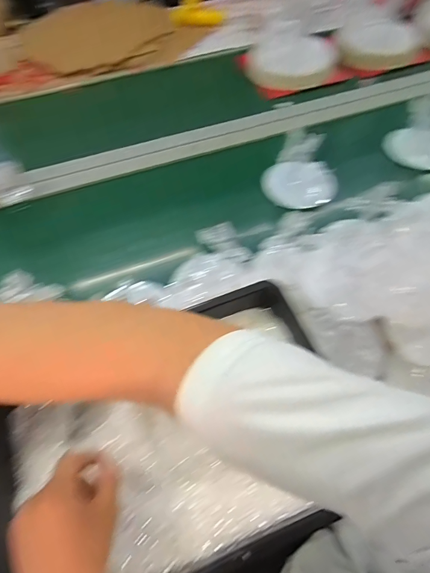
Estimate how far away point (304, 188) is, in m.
0.67
